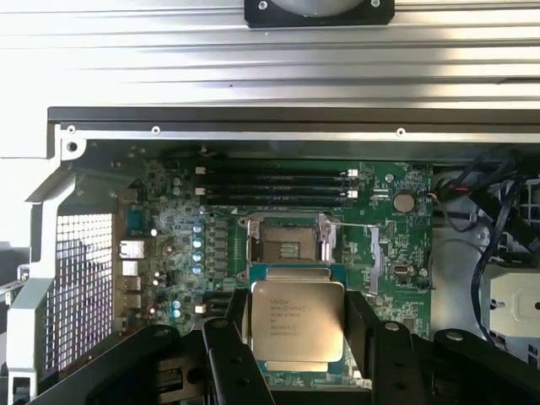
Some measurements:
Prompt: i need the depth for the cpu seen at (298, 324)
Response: around 0.137 metres

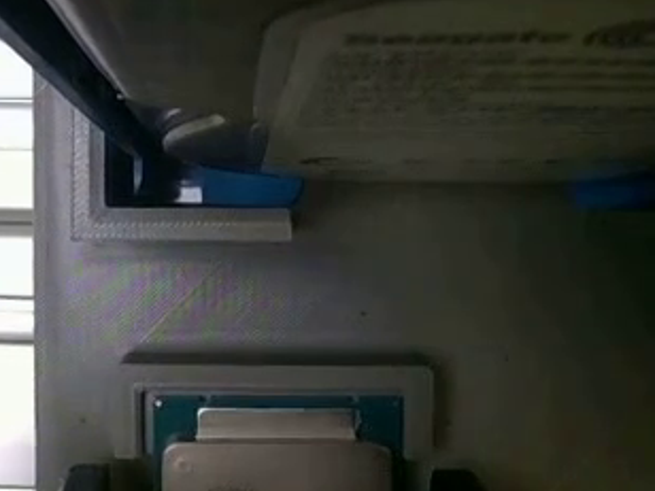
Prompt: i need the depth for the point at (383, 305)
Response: around 0.164 metres

